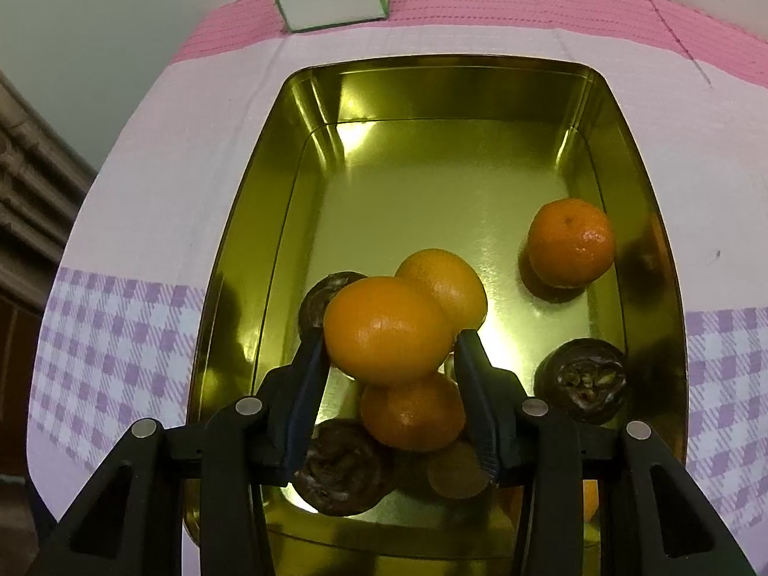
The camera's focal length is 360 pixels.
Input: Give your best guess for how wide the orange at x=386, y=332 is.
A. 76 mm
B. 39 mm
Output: B
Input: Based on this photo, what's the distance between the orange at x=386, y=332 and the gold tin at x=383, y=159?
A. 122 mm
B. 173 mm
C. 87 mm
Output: A
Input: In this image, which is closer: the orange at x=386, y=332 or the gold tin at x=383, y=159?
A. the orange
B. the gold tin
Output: A
